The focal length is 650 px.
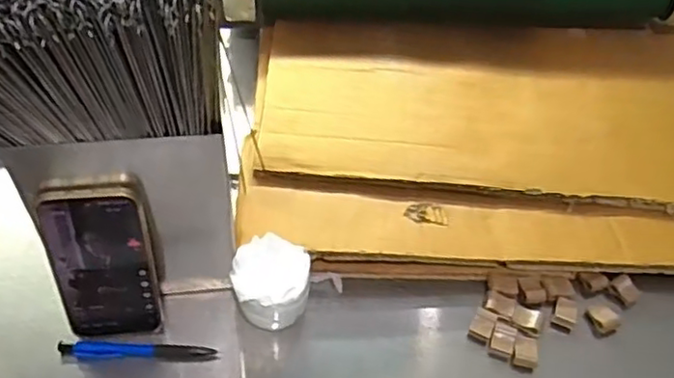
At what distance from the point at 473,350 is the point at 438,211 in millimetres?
140

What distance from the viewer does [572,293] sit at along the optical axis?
2.062 ft

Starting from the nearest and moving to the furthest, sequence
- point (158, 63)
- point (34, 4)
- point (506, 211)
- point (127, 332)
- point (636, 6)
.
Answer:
point (34, 4) < point (158, 63) < point (127, 332) < point (506, 211) < point (636, 6)

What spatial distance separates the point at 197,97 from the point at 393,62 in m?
0.393

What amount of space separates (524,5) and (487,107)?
7.33 inches

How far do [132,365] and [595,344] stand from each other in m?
0.419

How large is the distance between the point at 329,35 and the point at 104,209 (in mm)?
414

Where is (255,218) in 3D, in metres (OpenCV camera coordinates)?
(-0.078, 0.028, 0.624)

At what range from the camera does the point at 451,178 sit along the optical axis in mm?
675

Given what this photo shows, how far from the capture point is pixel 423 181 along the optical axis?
0.669 metres

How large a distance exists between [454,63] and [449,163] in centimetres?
17.0

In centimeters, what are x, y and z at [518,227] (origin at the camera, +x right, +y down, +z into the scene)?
(18.1, 3.8, 65.1)

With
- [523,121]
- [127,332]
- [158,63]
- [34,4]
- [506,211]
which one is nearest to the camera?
[34,4]

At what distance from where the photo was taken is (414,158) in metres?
0.686

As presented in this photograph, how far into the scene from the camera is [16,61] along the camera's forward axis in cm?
37.4

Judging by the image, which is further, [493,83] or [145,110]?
[493,83]

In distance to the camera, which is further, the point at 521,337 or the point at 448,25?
the point at 448,25

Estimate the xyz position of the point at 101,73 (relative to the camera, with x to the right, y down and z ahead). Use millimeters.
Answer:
(-143, -70, 398)

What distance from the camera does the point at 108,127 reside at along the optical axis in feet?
1.452

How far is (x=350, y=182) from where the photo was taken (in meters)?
0.663

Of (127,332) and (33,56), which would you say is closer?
(33,56)

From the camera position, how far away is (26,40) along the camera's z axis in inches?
14.13

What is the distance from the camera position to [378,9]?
32.70 inches
